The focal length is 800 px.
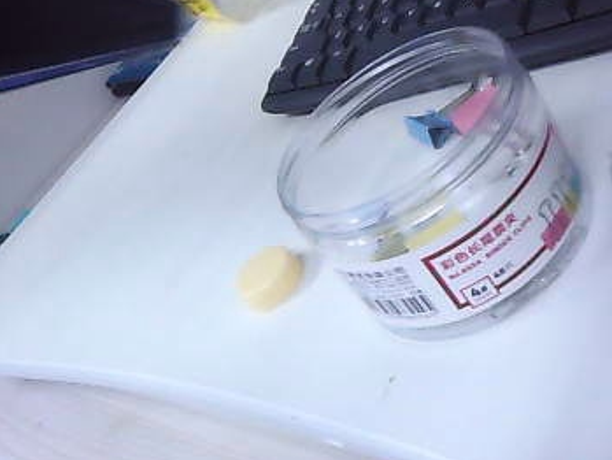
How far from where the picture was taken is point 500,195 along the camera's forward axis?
0.26m

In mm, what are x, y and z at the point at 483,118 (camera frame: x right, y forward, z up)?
(57, 255, 35)

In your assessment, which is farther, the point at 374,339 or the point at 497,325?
the point at 374,339

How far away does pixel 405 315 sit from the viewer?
11.28 inches

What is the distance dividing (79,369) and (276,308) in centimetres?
13.9

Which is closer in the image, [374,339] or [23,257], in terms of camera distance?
[374,339]

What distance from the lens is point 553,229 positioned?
0.27 metres

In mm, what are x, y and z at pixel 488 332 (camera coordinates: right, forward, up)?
(65, 280, -37)

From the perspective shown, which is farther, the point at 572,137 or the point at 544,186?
the point at 572,137

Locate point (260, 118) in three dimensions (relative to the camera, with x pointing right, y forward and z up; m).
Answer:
(-0.030, 0.543, 0.074)

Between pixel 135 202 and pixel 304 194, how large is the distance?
11.17 inches

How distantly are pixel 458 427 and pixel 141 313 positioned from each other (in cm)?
23.8

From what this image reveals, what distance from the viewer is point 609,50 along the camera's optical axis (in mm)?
353

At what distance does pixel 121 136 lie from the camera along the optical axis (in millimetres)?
690

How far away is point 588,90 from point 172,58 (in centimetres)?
49.2

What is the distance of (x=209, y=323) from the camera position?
0.40 meters

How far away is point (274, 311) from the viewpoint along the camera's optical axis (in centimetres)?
37.1

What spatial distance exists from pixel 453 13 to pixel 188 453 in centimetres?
27.4

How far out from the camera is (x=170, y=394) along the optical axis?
384 millimetres

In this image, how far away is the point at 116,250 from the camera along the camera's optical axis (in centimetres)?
53.0

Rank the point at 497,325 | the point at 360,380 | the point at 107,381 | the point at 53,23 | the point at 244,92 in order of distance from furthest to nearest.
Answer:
the point at 244,92
the point at 107,381
the point at 360,380
the point at 497,325
the point at 53,23

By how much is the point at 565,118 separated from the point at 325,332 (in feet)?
0.45

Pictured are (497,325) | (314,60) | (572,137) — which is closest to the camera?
(497,325)
